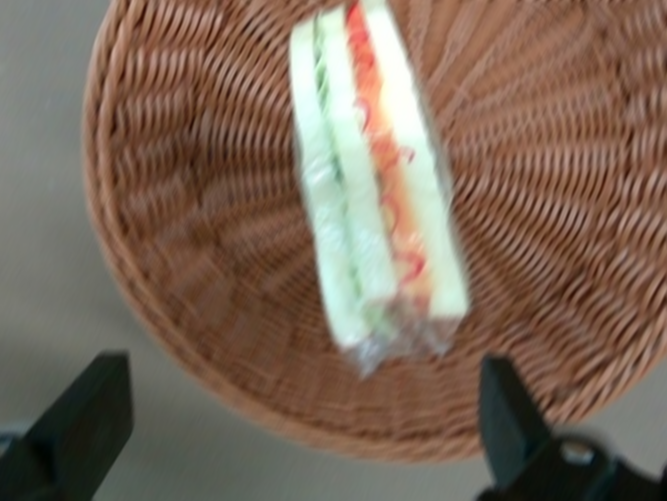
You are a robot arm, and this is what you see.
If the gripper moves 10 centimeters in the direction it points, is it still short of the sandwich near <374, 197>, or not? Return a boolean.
false

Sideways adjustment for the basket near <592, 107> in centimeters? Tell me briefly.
Around 12.9 centimeters right.

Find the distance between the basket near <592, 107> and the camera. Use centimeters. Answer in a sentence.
Its depth is about 28.7 centimeters.

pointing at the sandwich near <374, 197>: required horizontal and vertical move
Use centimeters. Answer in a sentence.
Slide 1.9 centimeters right and 3.8 centimeters up.

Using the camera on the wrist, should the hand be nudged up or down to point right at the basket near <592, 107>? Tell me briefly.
Up, in the image.

